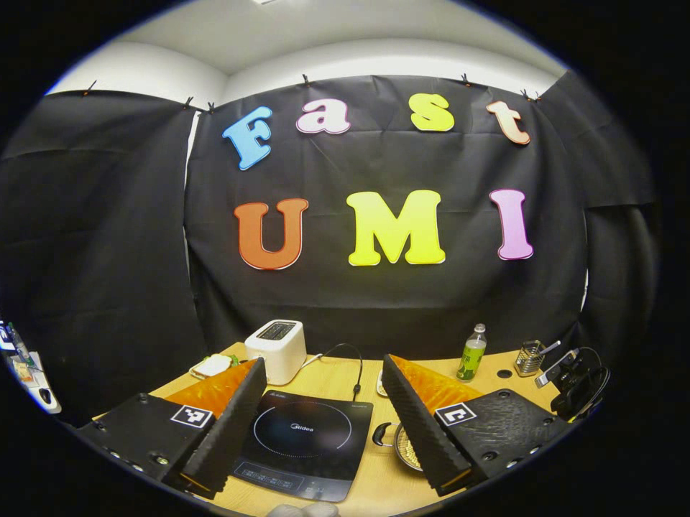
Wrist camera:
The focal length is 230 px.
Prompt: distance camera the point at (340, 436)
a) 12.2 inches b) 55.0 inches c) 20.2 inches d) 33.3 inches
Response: a

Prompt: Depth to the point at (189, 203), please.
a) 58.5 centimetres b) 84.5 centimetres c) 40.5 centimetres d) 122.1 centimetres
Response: b

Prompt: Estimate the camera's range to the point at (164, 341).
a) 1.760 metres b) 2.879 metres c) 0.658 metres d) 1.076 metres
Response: c

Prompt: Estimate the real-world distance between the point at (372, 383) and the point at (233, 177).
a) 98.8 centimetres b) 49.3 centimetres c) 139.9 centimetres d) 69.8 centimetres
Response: a

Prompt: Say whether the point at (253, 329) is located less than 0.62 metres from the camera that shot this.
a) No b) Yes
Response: a

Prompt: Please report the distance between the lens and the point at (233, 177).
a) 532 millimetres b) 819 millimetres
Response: b

